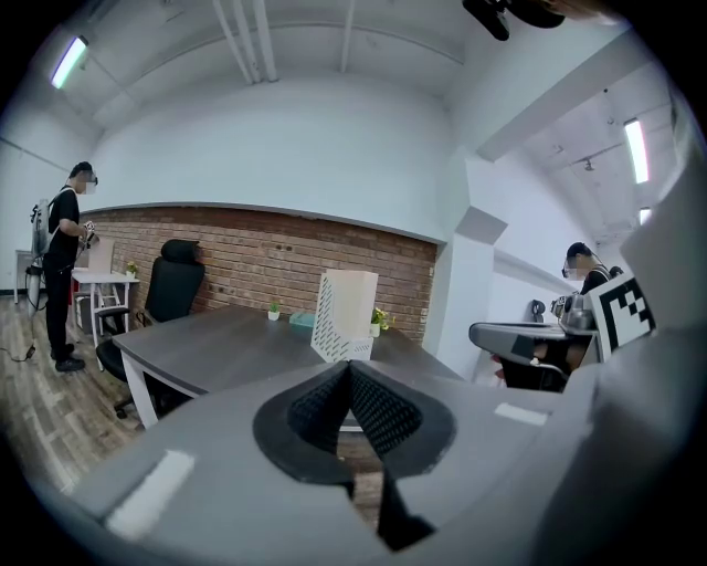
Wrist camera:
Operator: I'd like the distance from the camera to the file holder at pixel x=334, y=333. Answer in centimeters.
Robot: Around 53.8cm.
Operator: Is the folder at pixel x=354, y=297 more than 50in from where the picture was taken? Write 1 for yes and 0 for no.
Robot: 0
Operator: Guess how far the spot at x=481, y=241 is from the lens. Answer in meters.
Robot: Around 1.043m.
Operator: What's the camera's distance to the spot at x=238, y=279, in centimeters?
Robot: Approximately 102.9cm.
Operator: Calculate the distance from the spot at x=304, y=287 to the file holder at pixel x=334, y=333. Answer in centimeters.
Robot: I'd say 62.1cm.
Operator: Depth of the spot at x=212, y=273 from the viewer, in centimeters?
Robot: Depth: 100.3cm.
